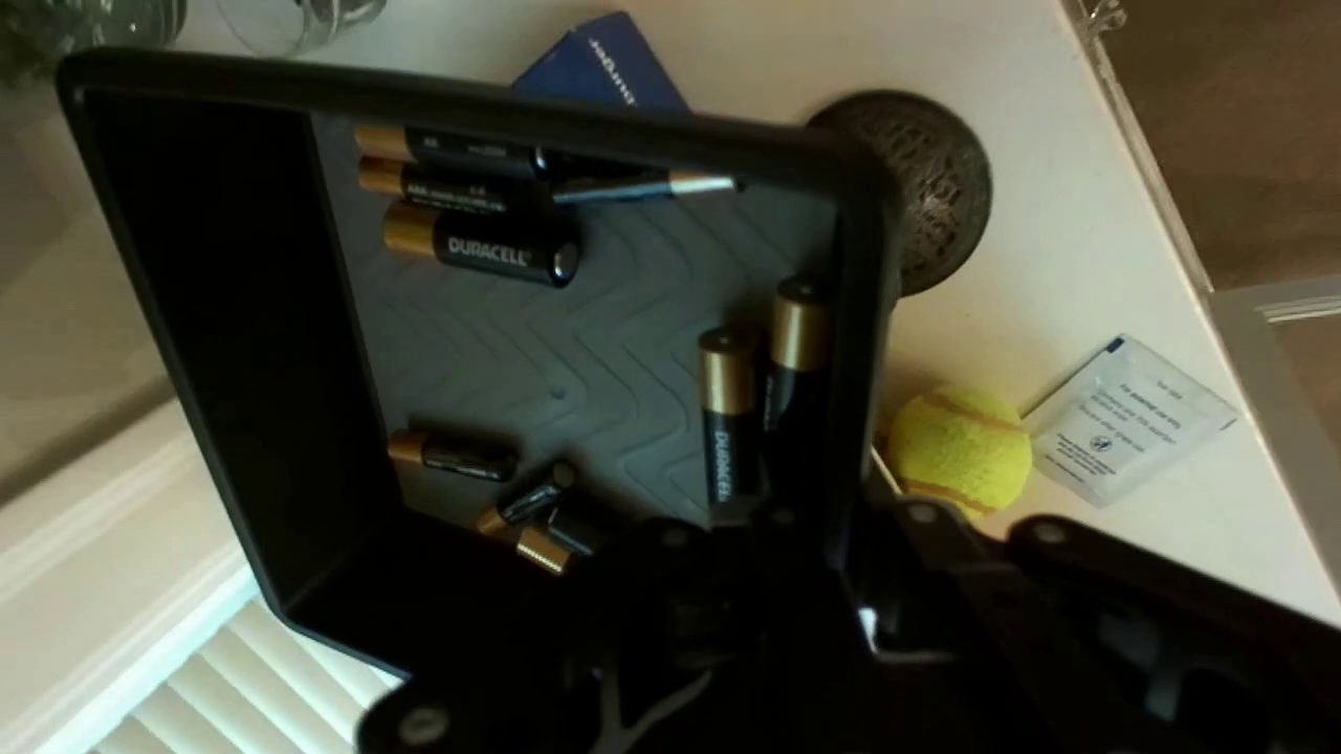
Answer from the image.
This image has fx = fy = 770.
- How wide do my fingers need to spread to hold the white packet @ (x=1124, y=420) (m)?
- 0.075 m or so.
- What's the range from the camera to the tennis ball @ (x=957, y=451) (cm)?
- The camera is 33.2 cm from the tennis ball @ (x=957, y=451).
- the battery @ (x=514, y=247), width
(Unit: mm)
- Approximately 12 mm.
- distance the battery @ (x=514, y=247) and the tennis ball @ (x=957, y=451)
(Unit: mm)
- Around 233 mm, point to point.
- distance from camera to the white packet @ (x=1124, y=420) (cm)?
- The depth is 35.0 cm.
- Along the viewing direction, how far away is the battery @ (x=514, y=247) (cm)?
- It's about 17.1 cm away.
